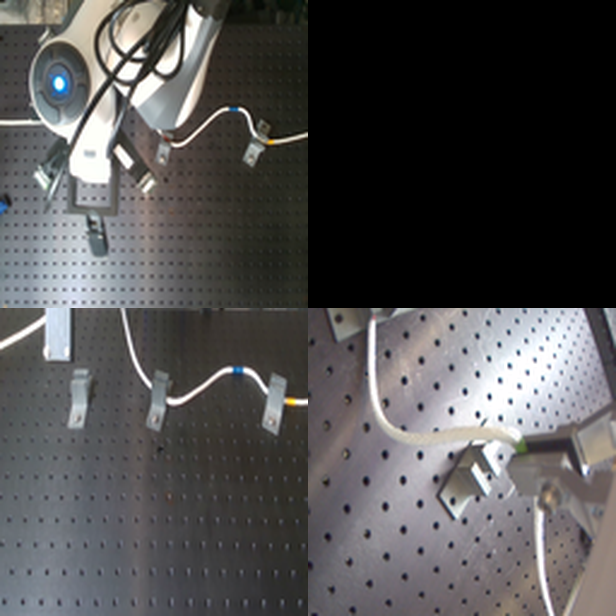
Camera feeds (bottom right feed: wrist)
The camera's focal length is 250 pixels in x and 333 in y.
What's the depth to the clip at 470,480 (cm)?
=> Depth: 24.9 centimeters.
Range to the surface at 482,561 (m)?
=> Maybe 0.282 meters.
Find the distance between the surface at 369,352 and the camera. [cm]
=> The depth is 19.7 centimeters.
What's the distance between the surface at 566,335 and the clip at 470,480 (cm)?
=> 28.2 centimeters or so.
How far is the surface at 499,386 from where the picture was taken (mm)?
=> 295 millimeters.
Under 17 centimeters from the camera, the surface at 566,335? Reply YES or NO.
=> NO
